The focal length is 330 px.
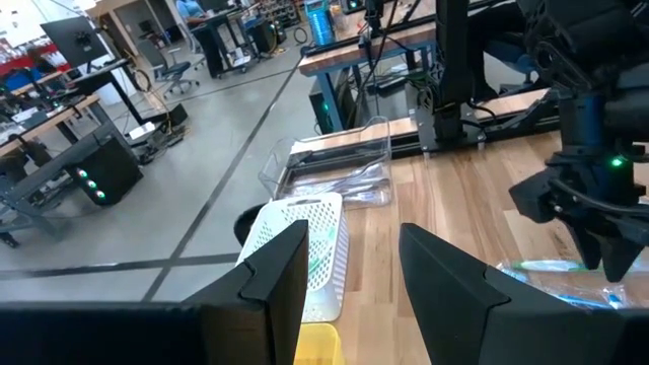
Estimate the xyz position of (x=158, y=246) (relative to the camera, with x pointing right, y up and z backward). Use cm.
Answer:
(-119.1, -43.7, -231.7)

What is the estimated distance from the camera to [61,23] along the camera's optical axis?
3248mm

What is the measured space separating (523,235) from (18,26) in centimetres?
558.6

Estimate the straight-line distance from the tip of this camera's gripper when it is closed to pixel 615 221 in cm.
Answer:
31.9

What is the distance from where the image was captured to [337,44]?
5.627 feet

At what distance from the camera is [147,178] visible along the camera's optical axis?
3.366 m

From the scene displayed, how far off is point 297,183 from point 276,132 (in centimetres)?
259.8

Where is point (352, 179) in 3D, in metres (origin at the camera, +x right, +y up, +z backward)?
(0.050, 0.010, -0.636)

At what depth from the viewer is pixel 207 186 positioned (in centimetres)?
283.1

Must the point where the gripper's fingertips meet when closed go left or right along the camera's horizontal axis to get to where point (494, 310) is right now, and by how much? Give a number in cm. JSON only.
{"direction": "right", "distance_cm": 1.9}

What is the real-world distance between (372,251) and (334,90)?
1.413 meters

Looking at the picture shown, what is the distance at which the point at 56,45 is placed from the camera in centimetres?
319.0

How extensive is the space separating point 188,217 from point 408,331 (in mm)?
2401

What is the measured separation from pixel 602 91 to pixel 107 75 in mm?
4423

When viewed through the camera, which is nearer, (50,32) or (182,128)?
(50,32)

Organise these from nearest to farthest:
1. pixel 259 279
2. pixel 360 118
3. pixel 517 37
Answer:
pixel 259 279 → pixel 517 37 → pixel 360 118

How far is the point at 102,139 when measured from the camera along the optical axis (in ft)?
10.412

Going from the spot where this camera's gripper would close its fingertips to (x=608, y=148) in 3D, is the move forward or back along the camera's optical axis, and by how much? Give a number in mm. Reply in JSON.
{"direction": "forward", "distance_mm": 204}

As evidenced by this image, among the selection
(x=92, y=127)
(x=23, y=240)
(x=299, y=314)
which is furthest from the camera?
(x=92, y=127)

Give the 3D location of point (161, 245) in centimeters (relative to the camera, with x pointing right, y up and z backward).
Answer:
(-116.8, -42.9, -231.5)

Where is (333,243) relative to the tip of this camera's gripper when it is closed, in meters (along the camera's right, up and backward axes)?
(-0.001, -0.062, -0.347)

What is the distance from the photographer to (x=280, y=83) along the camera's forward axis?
14.917 feet

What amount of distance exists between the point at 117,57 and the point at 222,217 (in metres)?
2.792

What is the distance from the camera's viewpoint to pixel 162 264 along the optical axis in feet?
6.994

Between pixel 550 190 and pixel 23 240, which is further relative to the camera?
pixel 23 240

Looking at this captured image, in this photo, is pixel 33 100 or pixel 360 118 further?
pixel 33 100

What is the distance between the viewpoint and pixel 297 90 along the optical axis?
160.77 inches
